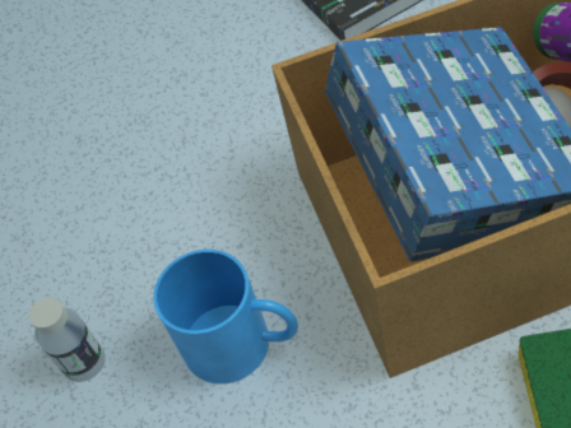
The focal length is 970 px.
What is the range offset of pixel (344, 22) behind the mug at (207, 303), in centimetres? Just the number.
17.6
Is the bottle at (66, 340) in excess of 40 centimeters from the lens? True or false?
True.
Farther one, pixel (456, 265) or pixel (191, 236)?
pixel (191, 236)
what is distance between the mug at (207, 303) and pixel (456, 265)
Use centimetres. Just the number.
28.2
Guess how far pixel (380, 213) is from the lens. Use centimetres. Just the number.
99.3
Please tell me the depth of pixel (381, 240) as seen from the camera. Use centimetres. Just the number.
97.5
